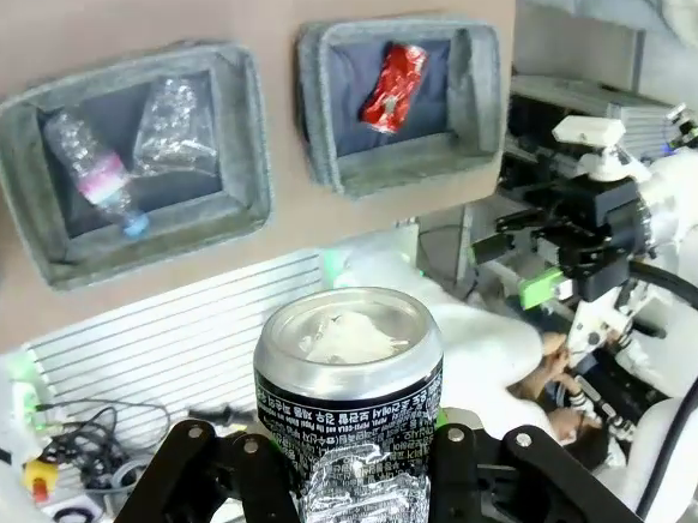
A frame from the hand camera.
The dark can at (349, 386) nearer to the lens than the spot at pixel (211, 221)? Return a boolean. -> True
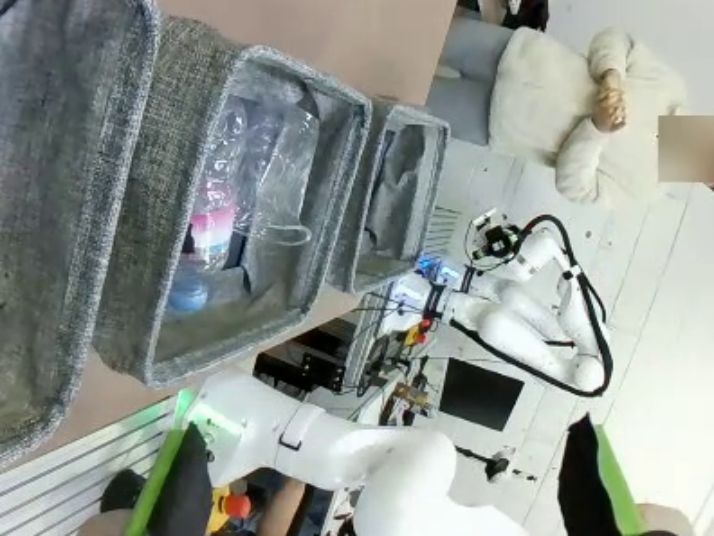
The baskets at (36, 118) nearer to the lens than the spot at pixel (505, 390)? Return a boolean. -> True
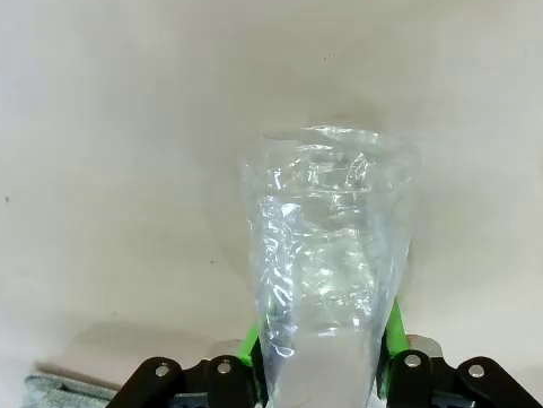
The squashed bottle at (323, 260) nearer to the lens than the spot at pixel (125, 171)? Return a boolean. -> True
